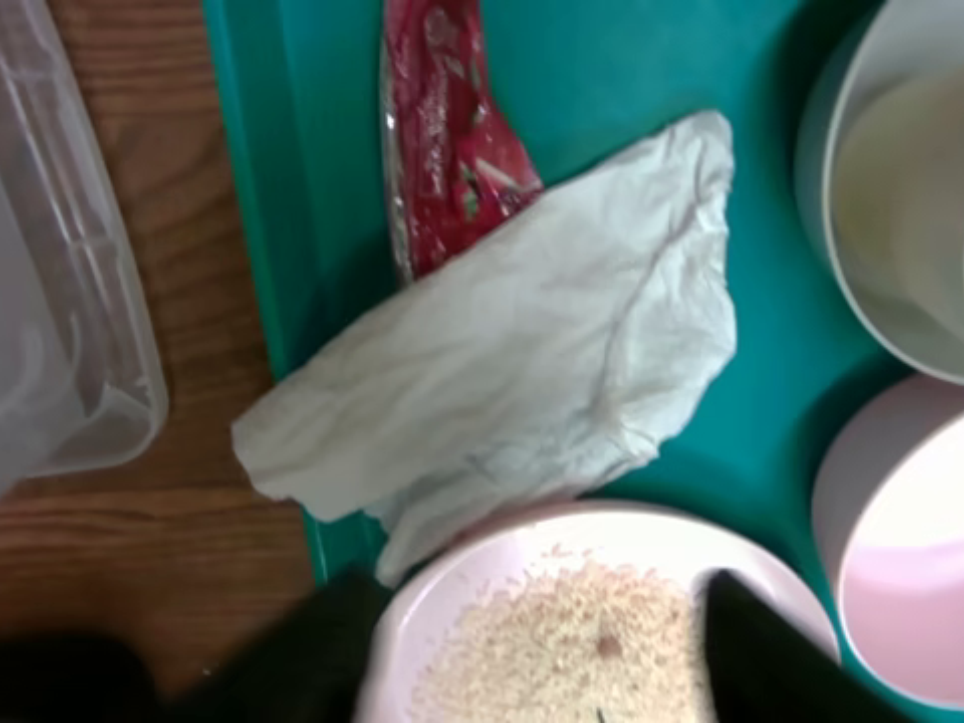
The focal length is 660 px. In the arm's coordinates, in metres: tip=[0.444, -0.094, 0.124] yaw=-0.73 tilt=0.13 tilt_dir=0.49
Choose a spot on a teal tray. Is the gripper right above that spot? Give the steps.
Teal tray: at (609, 67)
Spot straight below the gripper: (523, 360)
Gap right in the picture ≈ 0.025 m
Gap up in the picture ≈ 0.083 m
Picture right, in the arm's axes = (cos(yaw), sin(yaw)) = (cos(-0.73), sin(-0.73)) = (0.745, -0.667)
Picture up, in the arm's axes = (-sin(yaw), cos(yaw)) = (0.667, 0.745)
Move = gap right * picture right + gap up * picture up = 0.025 * (0.745, -0.667) + 0.083 * (0.667, 0.745) = (0.074, 0.045) m
New position = tip + move = (0.444, -0.094) + (0.074, 0.045) = (0.518, -0.049) m
Distance to move = sqrt(0.074^2 + 0.045^2) = 0.087 m
Lined up (within 0.02 m)? 0.087 >= 0.02, so no
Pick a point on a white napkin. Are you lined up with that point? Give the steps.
White napkin: at (507, 388)
Spot straight below the gripper: (523, 360)
Gap right in the picture ≈ -0.005 m
Gap up in the picture ≈ -0.009 m
Picture right, in the arm's axes = (cos(yaw), sin(yaw)) = (cos(-0.73), sin(-0.73)) = (0.745, -0.667)
Picture up, in the arm's axes = (-sin(yaw), cos(yaw)) = (0.667, 0.745)
Move = gap right * picture right + gap up * picture up = -0.005 * (0.745, -0.667) + (-0.009) * (0.667, 0.745) = (-0.010, -0.003) m
New position = tip + move = (0.444, -0.094) + (-0.010, -0.003) = (0.434, -0.097) m
Distance to move = sqrt((-0.010)^2 + (-0.003)^2) = 0.010 m
Lined up (within 0.02 m)? 0.010 < 0.02, so yes
